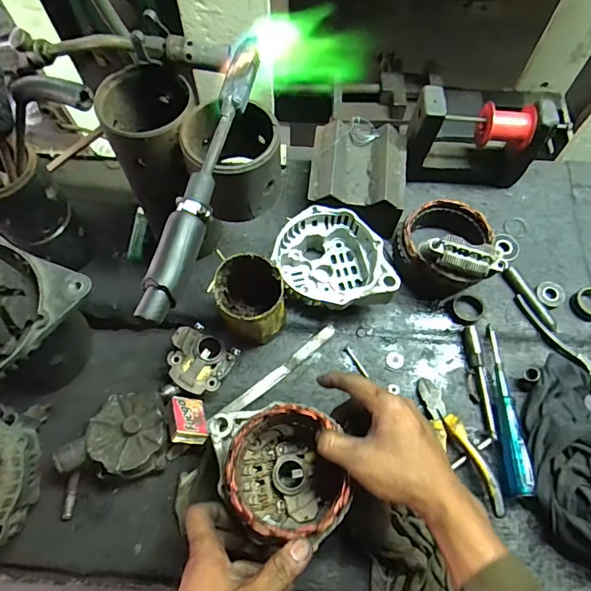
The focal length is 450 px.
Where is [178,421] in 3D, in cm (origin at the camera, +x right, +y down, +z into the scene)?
(-12.7, 13.8, 49.0)

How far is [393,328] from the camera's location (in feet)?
1.89

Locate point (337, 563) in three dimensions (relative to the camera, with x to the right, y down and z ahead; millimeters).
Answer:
(44, 280, 470)

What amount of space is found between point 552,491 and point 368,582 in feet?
0.69

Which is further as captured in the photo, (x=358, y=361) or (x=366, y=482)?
(x=358, y=361)

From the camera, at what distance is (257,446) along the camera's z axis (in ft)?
1.54

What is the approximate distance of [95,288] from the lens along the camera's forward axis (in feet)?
1.99

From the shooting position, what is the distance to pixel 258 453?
0.47 meters

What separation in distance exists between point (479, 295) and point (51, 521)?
0.57 m

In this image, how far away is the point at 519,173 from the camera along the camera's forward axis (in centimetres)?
63.2

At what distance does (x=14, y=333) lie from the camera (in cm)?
41.4

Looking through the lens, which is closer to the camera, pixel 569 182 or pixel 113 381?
pixel 113 381

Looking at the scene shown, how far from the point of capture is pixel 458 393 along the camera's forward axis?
546 millimetres

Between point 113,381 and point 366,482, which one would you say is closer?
point 366,482

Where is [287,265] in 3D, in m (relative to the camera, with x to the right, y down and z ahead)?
(-0.010, -0.039, 0.589)

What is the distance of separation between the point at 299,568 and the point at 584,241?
0.58 metres

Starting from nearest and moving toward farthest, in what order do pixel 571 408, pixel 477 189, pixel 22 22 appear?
pixel 22 22, pixel 571 408, pixel 477 189

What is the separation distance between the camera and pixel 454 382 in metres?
0.55

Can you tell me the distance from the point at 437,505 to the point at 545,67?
106.3 centimetres

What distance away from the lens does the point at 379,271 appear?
0.53 m

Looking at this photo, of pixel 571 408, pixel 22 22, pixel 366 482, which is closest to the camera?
pixel 366 482

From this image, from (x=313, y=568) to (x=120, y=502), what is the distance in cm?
22.2

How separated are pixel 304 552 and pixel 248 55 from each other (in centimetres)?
42.6
